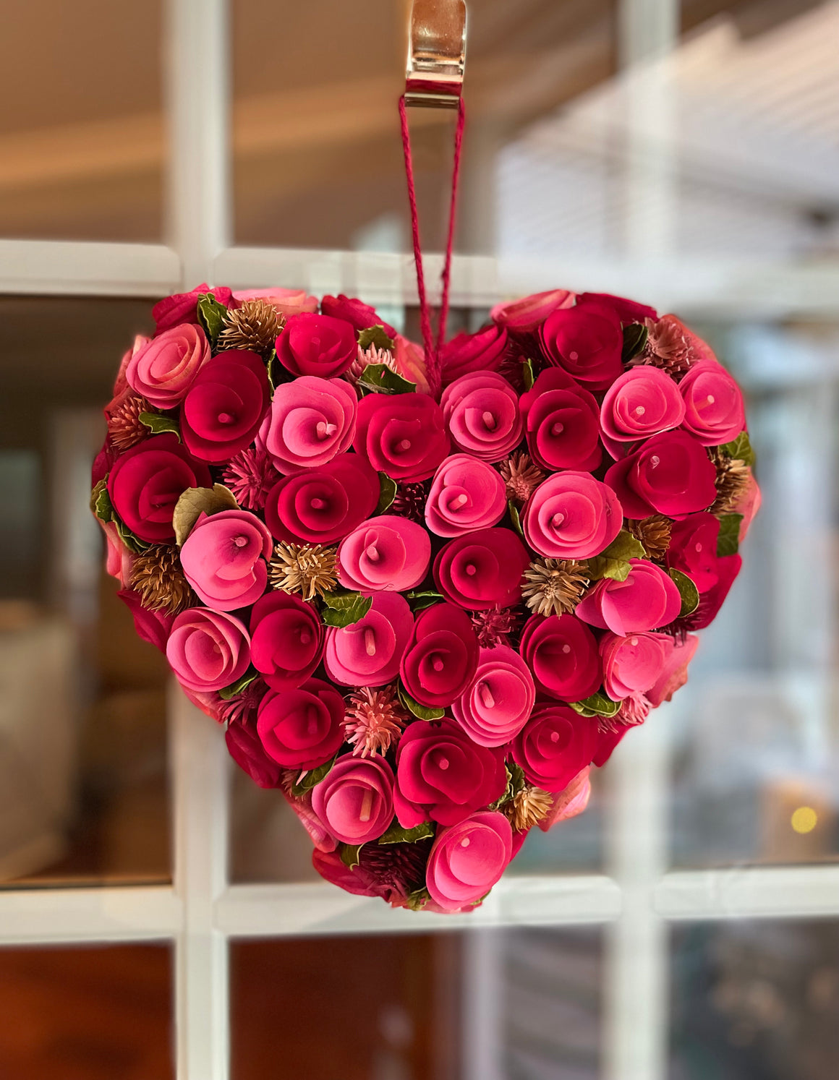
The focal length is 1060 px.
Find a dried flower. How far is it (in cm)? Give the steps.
Location: (373, 721)
Edges: (362, 756), (385, 686)
Size in the image = sqrt((385 - 362)^2 + (756 - 686)^2) = 74 px
Real size ≈ 3.3 cm
Depth = focal length * real size / size in the image = 1060 * 3.3 / 74 = 47.3 cm
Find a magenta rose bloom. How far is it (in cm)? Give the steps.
Location: (322, 501)
Edges: (267, 524), (377, 478)
Size in the image = sqrt((377 - 267)^2 + (524 - 478)^2) = 119 px
Real size ≈ 5.2 cm
Depth = focal length * real size / size in the image = 1060 * 5.2 / 119 = 46.3 cm
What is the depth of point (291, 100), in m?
0.58
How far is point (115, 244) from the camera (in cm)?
56.1
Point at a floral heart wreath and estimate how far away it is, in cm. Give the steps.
Location: (422, 555)
Edges: (98, 517), (730, 583)
Size in the image = sqrt((730 - 98)^2 + (583 - 517)^2) = 635 px
Real size ≈ 28.3 cm
Depth = focal length * real size / size in the image = 1060 * 28.3 / 635 = 47.2 cm
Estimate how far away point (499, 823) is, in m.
0.47
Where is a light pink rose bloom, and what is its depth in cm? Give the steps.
Location: (227, 559)
Edges: (223, 610), (231, 510)
Size in the image = sqrt((231 - 223)^2 + (610 - 510)^2) = 100 px
Real size ≈ 4.4 cm
Depth = focal length * real size / size in the image = 1060 * 4.4 / 100 = 46.6 cm
